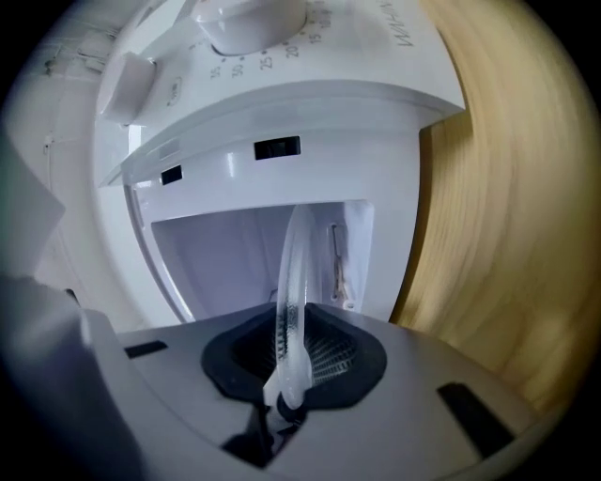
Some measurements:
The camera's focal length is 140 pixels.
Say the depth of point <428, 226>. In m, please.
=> 0.077 m
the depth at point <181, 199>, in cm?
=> 8.0 cm
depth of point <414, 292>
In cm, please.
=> 9.2 cm
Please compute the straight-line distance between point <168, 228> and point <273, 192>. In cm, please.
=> 11.9 cm
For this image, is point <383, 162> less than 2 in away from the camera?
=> No
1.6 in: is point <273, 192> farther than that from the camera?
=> Yes
